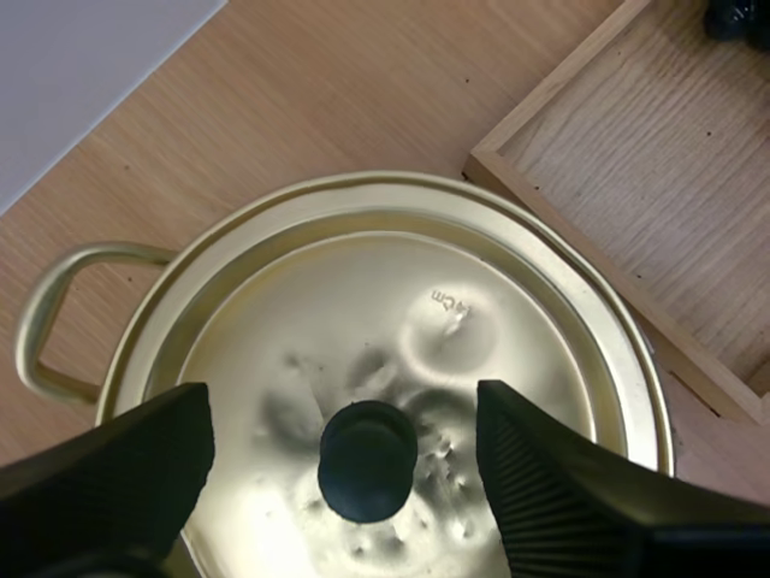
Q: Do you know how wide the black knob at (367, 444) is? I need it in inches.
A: 0.9 inches
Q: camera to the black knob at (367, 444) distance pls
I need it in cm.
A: 11.2 centimeters
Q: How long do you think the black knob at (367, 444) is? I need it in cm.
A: 3.4 centimeters
